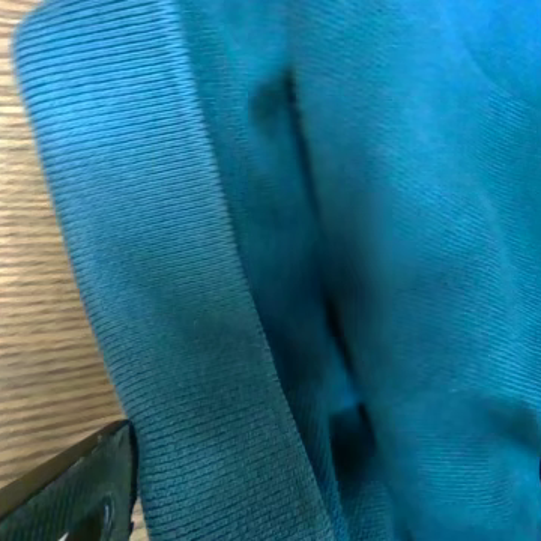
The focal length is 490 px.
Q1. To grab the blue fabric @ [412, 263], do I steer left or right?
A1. right

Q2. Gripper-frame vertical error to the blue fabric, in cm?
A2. up by 2.5

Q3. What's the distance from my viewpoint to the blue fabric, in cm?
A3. 11.2

